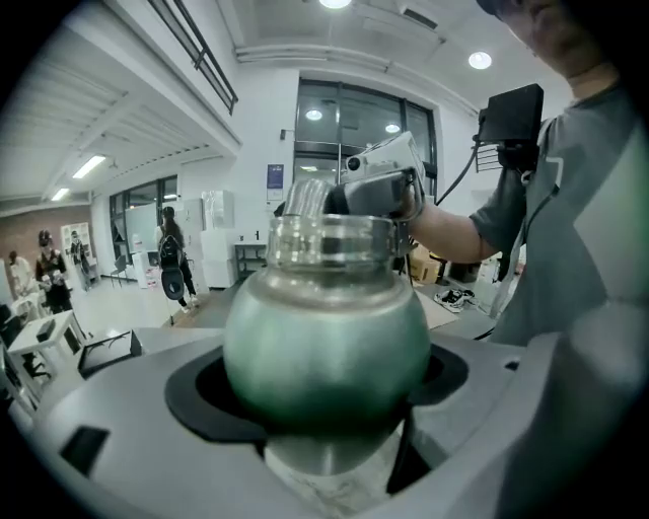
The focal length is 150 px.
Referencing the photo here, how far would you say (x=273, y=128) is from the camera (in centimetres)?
247.0

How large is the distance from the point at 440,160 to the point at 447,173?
0.45 metres

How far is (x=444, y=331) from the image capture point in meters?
1.54

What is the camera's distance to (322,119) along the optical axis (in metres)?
2.82

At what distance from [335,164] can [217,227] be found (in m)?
2.78

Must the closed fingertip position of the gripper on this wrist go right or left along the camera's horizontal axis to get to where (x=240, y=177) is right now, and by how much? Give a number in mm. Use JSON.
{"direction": "left", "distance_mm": 1677}

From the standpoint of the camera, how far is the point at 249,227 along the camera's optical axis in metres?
2.90

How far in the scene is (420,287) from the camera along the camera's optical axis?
2.93 meters

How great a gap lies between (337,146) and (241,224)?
2.66 meters

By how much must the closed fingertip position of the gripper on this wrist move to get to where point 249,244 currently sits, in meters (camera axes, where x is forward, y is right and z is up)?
(2.595, -1.406, 0.309)

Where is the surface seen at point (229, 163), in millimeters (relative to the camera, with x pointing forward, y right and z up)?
(2523, -1917, 1922)

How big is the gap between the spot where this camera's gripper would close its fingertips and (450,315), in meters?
2.73

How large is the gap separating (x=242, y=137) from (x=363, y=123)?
9.149 ft

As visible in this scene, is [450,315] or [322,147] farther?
[322,147]

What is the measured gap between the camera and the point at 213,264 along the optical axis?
2454 millimetres

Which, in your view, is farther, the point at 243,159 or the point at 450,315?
the point at 243,159

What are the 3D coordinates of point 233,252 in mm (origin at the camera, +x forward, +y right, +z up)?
(2709, -1751, 106)

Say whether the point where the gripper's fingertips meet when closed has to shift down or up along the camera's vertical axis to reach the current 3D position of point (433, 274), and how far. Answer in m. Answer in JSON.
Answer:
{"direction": "down", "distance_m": 0.327}

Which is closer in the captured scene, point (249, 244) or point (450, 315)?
point (450, 315)

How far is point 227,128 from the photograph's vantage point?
1799 millimetres

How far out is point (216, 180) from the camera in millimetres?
2572

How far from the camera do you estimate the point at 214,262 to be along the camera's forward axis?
2.45 meters

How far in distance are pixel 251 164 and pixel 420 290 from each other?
420.7 cm

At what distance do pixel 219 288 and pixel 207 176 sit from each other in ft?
7.65

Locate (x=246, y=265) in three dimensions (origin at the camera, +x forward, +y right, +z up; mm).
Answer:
(2992, -1614, -140)
